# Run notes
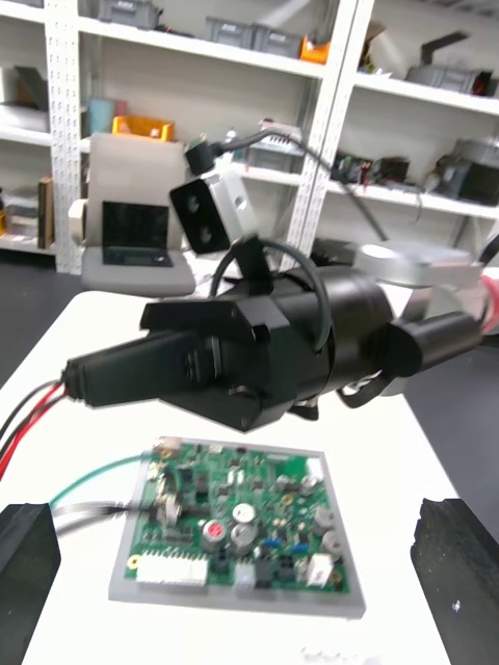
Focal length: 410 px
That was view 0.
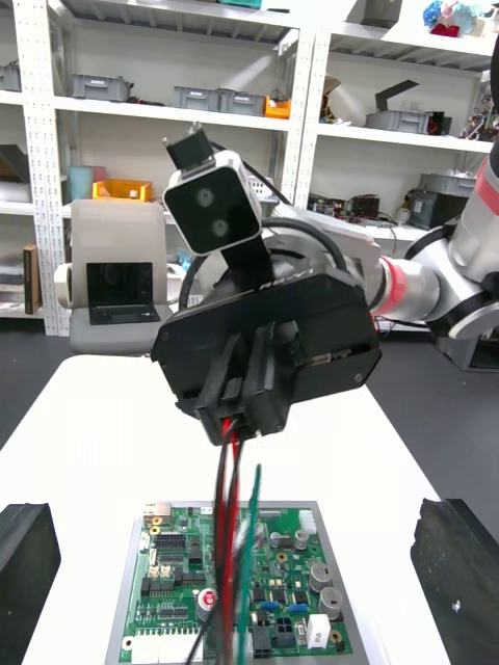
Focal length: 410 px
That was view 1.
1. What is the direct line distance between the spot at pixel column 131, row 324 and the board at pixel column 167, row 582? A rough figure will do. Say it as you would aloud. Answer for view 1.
five feet
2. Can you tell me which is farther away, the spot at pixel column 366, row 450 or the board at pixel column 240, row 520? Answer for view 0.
the spot at pixel column 366, row 450
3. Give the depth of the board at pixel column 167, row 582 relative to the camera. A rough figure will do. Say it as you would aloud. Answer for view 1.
one foot
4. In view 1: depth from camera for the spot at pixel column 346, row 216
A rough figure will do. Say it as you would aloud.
nine feet
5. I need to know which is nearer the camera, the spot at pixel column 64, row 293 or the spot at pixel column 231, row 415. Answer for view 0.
the spot at pixel column 231, row 415
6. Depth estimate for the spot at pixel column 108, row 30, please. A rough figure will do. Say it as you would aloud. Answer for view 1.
eight feet
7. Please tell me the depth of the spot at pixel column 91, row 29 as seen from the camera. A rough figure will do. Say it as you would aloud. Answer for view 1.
eight feet
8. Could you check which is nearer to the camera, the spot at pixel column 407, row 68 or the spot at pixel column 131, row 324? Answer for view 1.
the spot at pixel column 131, row 324
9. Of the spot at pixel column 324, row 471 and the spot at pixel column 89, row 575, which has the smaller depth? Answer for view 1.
the spot at pixel column 89, row 575
